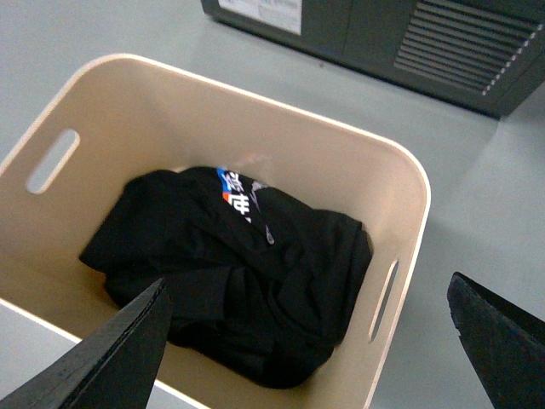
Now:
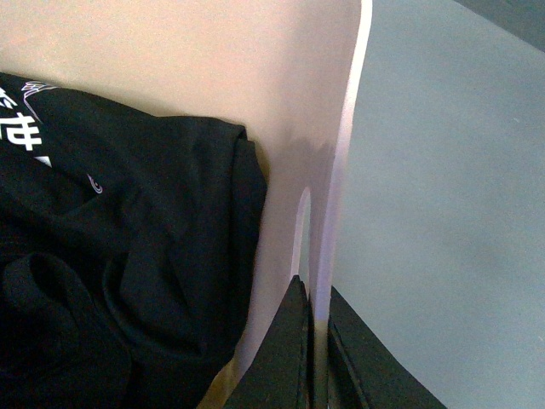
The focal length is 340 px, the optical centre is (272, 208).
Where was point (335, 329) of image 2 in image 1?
on the gripper
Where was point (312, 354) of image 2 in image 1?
on the gripper
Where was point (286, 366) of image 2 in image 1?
on the gripper
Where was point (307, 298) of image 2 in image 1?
on the gripper
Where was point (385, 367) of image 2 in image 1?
on the gripper
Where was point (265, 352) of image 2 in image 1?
on the gripper
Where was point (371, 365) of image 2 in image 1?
on the gripper
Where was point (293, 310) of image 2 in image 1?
on the gripper
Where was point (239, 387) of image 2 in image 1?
on the gripper
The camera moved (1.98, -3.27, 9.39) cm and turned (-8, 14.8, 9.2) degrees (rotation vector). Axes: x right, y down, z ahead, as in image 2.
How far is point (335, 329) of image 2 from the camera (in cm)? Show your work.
Same point in image 1: it moves with the camera, so can't triangulate
Estimated depth: about 7.5 cm
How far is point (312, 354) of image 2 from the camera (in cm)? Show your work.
Same point in image 1: it moves with the camera, so can't triangulate
Estimated depth: about 7.9 cm
